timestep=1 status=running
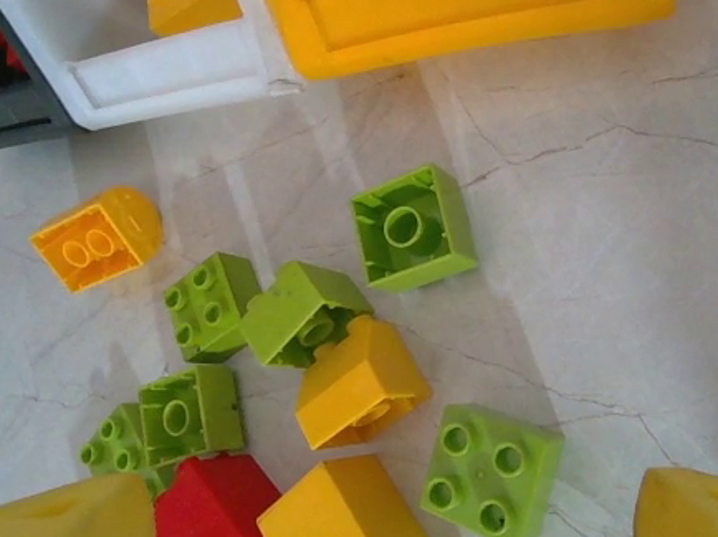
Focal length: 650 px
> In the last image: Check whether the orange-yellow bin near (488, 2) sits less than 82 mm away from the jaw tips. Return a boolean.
false
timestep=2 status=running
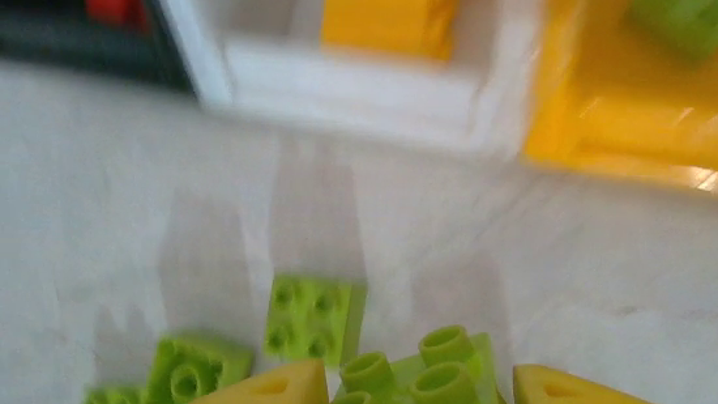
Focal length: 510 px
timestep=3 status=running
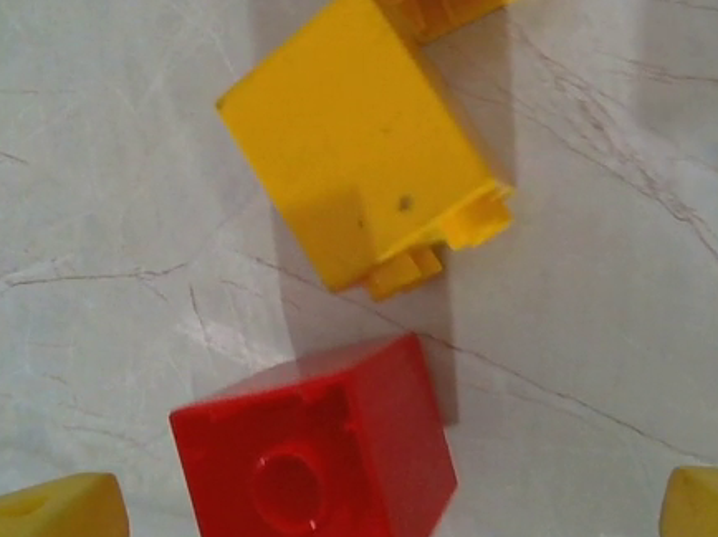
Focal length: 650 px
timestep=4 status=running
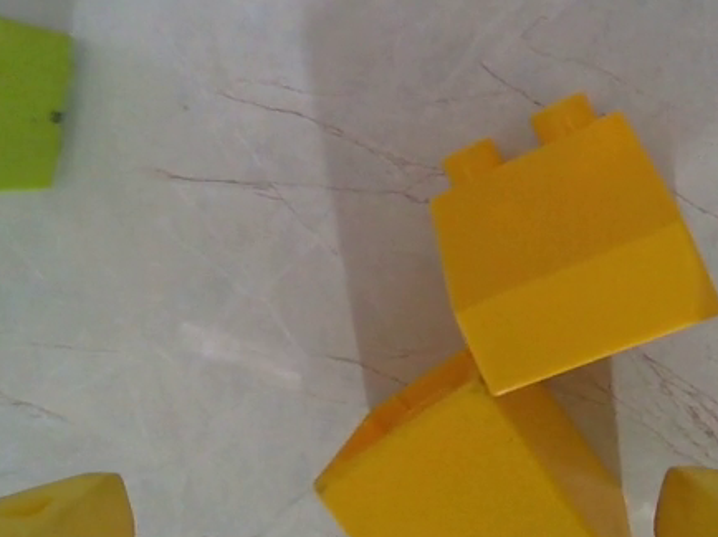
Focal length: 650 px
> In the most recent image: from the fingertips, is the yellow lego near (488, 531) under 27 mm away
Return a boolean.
true
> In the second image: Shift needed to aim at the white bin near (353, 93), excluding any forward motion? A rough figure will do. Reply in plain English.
Approximately 21 mm to the left and 28 mm up.
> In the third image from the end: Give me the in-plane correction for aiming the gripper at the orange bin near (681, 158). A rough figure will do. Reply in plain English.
Adjust 74 mm to the right and 19 mm up.
